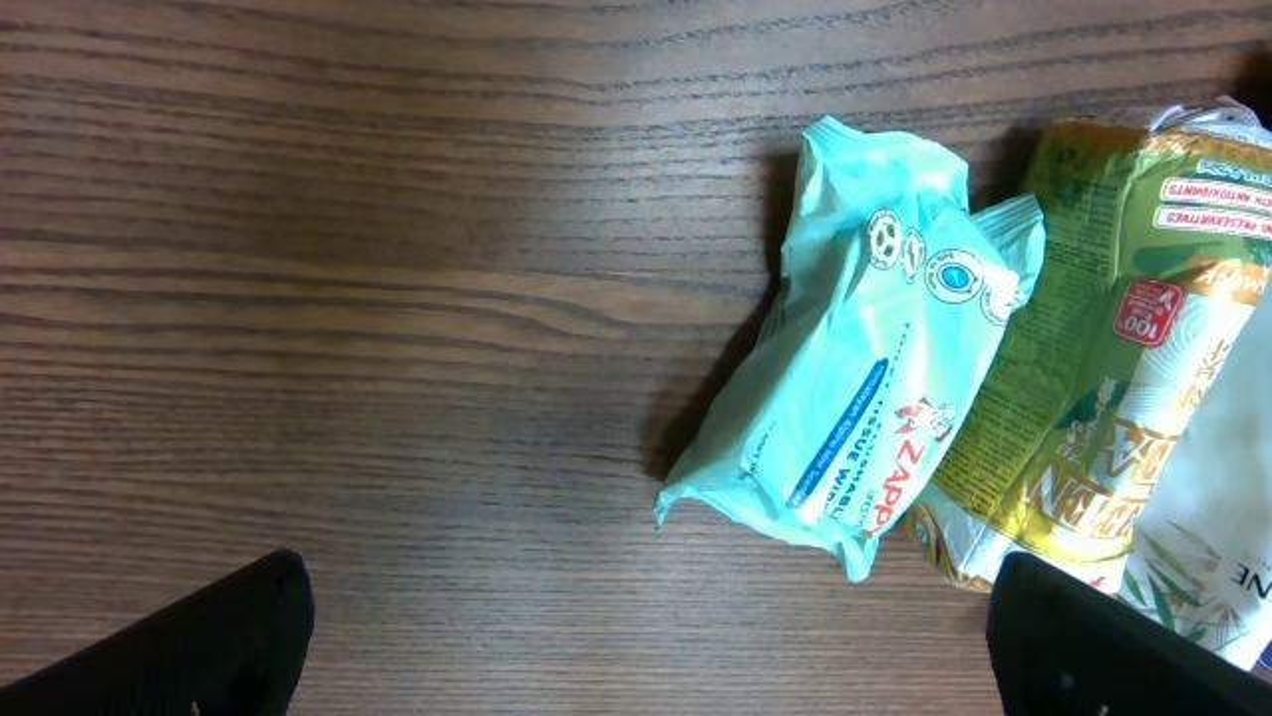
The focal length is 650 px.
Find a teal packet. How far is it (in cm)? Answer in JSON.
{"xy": [837, 414], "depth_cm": 17.2}
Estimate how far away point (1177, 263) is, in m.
0.15
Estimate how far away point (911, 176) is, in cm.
16.0
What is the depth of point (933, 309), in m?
0.16
